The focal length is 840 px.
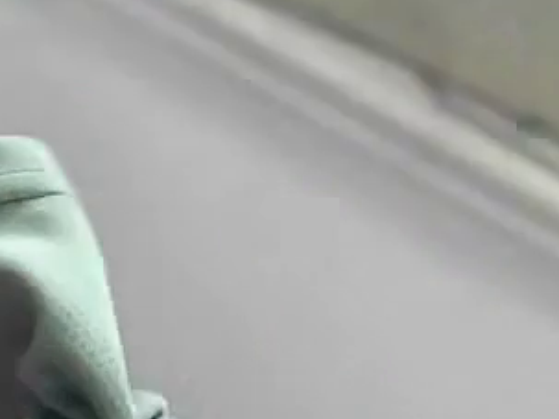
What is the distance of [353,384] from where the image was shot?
480 millimetres

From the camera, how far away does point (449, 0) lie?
1.406 feet

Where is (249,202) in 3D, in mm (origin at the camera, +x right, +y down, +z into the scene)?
(-16, -4, 468)

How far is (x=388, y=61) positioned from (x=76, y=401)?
35.1 cm

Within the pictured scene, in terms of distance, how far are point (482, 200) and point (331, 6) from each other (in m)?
0.126

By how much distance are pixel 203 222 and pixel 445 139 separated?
13.8cm

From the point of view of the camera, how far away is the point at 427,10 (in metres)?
0.435

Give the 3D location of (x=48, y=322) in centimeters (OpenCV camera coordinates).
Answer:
(-3.5, 1.7, 12.5)

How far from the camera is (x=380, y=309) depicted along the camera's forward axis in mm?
463

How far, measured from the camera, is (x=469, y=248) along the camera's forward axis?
0.441 meters

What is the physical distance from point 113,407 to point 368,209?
0.338 metres

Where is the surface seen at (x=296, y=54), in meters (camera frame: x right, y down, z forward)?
(0.008, -0.078, 0.439)

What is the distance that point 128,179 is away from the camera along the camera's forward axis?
485mm

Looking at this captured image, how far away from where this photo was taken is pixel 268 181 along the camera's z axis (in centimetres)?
46.3

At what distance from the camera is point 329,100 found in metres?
0.444

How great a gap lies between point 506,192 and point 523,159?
0.017 metres

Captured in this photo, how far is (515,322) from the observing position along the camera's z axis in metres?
0.445

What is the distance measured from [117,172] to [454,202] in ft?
0.616
